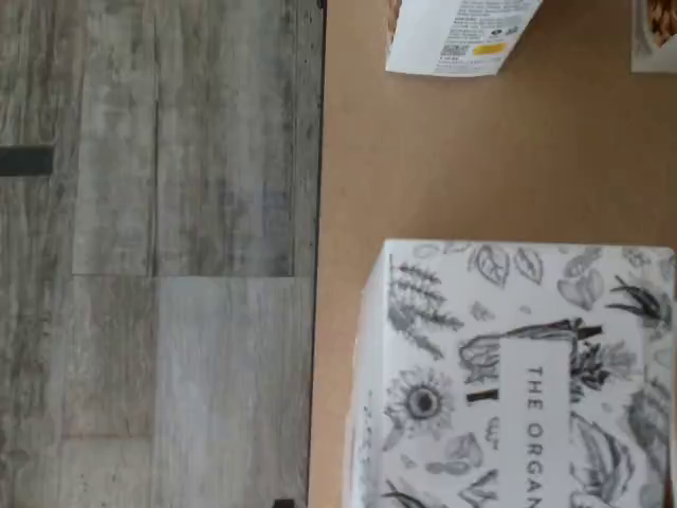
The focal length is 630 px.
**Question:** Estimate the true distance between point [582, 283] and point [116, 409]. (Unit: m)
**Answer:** 0.320 m.

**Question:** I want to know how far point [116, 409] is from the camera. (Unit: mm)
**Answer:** 383 mm.

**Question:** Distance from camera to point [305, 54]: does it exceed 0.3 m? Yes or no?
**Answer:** Yes.

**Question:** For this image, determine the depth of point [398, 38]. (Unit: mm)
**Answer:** 290 mm.

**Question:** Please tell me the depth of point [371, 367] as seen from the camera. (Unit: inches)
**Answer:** 6.6 in.

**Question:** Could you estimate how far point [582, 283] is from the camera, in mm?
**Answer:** 137 mm.

